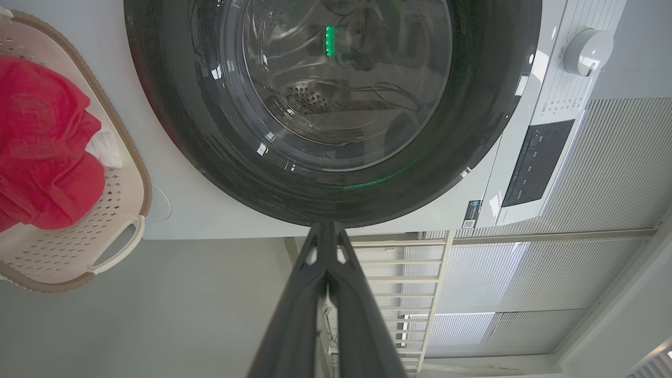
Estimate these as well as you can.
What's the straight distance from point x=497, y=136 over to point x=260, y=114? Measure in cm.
34.1
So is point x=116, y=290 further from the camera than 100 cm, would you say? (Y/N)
N
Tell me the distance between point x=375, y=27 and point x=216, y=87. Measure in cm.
22.2
